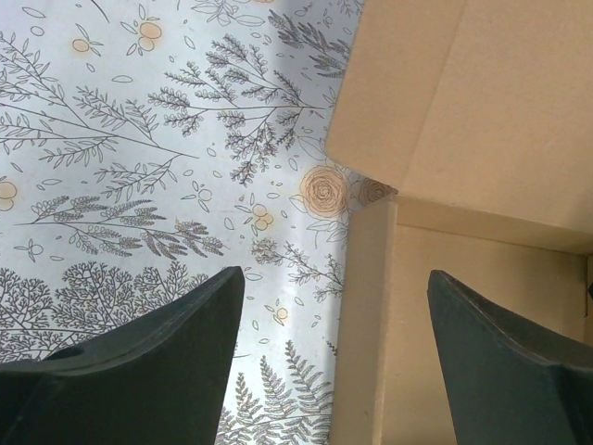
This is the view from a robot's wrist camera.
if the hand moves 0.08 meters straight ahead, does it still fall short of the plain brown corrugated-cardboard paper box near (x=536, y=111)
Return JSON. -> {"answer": true}
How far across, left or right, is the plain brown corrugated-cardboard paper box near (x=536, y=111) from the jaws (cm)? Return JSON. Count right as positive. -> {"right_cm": 11.8}
